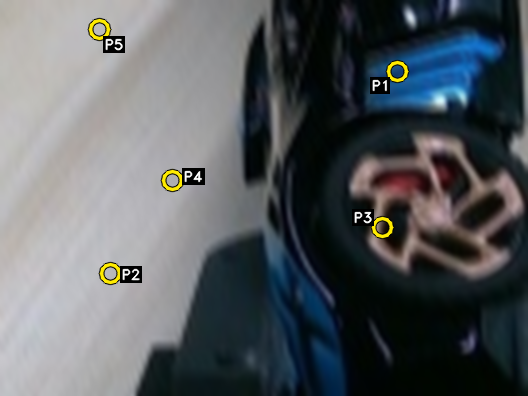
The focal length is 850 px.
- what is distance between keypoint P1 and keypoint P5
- 12.7 centimetres.
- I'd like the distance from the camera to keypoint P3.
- 6.7 centimetres.
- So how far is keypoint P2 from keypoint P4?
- 2.3 centimetres.
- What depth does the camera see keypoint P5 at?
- 19.4 centimetres.
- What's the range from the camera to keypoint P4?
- 16.7 centimetres.
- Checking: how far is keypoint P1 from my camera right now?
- 8.0 centimetres.
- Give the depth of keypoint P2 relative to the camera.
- 15.4 centimetres.
